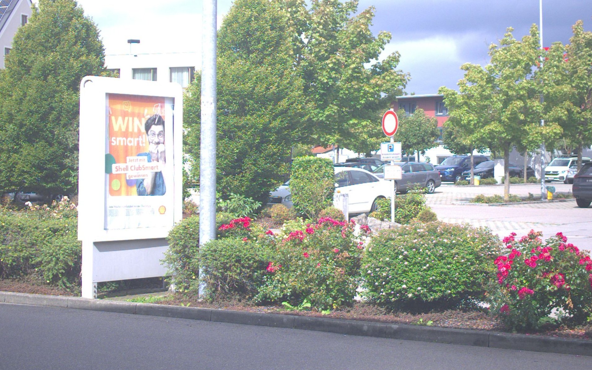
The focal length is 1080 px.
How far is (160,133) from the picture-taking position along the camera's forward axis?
537 inches

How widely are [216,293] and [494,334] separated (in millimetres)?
3321

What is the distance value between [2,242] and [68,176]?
19.1 metres

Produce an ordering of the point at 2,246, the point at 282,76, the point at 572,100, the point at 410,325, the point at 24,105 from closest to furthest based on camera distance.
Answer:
the point at 410,325, the point at 2,246, the point at 282,76, the point at 24,105, the point at 572,100

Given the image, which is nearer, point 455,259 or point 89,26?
point 455,259

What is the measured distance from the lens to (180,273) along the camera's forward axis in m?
13.8

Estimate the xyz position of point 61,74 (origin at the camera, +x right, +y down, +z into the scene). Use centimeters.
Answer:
(-705, -329, 3239)

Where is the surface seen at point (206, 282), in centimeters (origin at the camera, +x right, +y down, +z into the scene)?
(-104, 112, 1243)

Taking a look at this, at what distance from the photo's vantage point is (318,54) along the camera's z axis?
95.5ft

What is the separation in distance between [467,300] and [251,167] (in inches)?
657

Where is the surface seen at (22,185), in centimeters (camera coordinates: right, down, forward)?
(-838, 2, 3294)

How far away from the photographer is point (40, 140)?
1279 inches

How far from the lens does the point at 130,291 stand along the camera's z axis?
14091mm

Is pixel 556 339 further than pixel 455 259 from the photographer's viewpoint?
No

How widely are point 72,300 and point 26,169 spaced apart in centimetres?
2143

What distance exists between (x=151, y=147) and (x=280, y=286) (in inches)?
114

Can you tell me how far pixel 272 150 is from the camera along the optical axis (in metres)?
26.6

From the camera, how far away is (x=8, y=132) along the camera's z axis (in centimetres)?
3278

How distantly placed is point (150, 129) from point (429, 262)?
477 cm

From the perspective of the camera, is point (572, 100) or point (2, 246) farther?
point (572, 100)

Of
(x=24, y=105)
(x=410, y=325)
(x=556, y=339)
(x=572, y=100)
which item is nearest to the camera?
(x=556, y=339)

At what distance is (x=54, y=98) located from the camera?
32.1 m

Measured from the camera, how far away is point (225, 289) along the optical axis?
38.3ft
